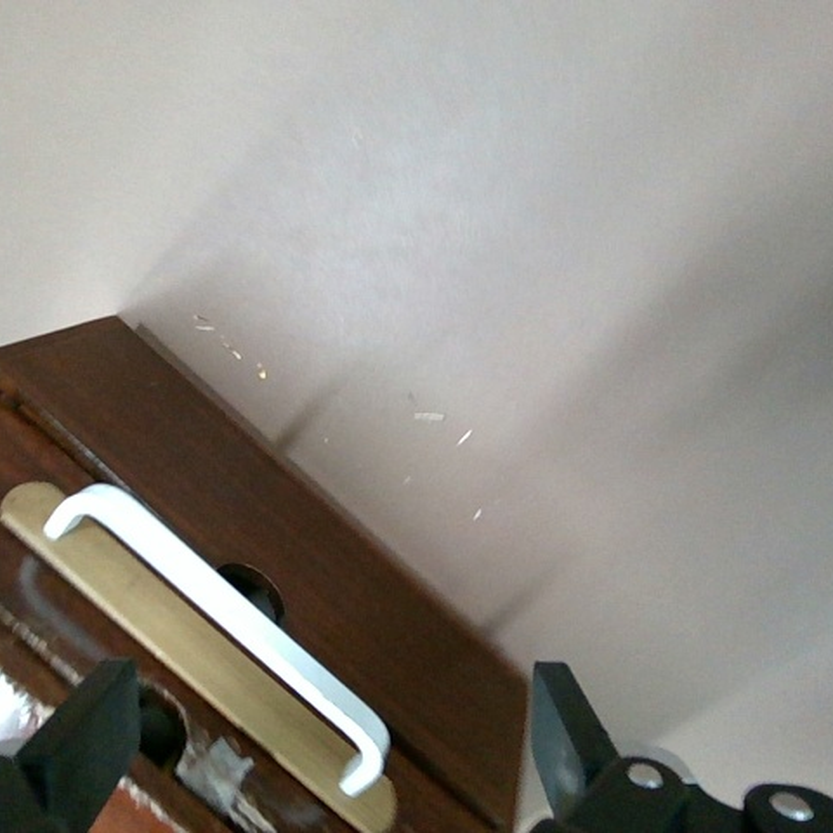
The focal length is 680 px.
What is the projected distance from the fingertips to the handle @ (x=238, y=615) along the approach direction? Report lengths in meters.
~0.091 meters
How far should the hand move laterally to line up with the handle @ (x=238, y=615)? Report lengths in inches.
1.7 inches to the left
